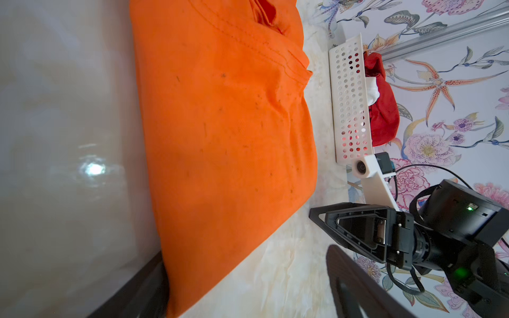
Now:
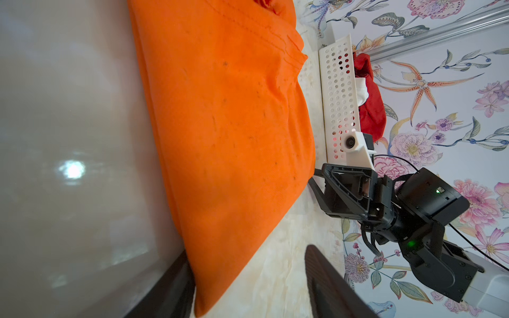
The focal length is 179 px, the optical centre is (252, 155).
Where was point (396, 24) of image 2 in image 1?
[410, 22]
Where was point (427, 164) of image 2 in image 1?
[444, 166]
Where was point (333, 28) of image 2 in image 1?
[344, 28]
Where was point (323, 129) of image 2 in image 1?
[332, 129]
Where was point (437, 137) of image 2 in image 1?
[456, 138]
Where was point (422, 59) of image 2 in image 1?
[439, 57]
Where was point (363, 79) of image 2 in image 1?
[374, 79]
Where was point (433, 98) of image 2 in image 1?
[451, 97]
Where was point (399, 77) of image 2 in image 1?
[414, 76]
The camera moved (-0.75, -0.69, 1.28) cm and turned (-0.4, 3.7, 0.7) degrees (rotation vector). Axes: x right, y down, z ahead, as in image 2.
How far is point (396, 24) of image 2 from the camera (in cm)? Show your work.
In image 1: (410, 22)
Lens distortion: small, but non-square pixels can throw off triangulation
Estimated depth: about 56.6 cm
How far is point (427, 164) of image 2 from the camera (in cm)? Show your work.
In image 1: (444, 166)
Lens distortion: small
Corrected for the turn = (444, 166) rotated by (0.4, -3.7, -0.7) degrees = (421, 162)
Shift in x = 421 - 427 = -6 px, too small to triangulate
Estimated depth: about 58.0 cm
